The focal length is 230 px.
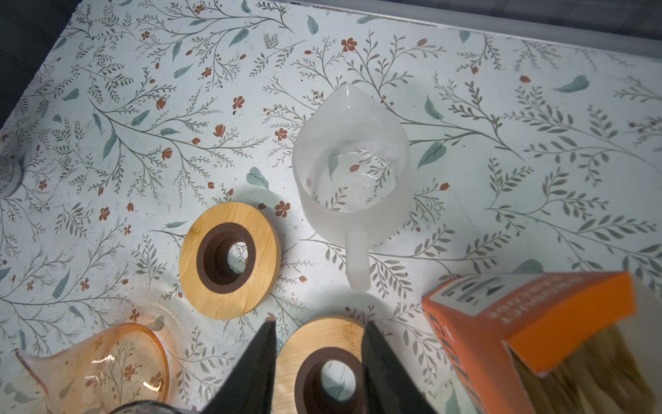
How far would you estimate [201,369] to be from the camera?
224mm

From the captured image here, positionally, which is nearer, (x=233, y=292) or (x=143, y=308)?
(x=233, y=292)

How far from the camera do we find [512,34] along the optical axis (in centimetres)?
23.9

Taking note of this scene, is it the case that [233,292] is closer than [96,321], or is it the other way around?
[233,292]

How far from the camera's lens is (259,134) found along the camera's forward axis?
0.270 metres

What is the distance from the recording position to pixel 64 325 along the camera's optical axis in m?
0.267

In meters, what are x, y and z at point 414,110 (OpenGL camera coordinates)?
(0.097, 0.087, -0.236)

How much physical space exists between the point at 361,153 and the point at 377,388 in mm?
195

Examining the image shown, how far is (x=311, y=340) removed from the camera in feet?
0.602

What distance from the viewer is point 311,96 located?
26.6cm

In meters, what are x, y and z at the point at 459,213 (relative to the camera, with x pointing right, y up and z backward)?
(0.125, -0.010, -0.207)

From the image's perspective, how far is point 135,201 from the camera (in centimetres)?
28.6

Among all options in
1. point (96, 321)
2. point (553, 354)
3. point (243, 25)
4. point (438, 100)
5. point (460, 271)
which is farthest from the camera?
point (243, 25)

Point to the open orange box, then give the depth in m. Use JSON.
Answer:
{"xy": [530, 311], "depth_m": 0.093}

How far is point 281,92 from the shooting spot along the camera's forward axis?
0.905 ft

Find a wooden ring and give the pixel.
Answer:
(322, 336)

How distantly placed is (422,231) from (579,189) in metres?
0.128

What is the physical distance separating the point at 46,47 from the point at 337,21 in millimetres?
533

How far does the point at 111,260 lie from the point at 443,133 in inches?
15.38
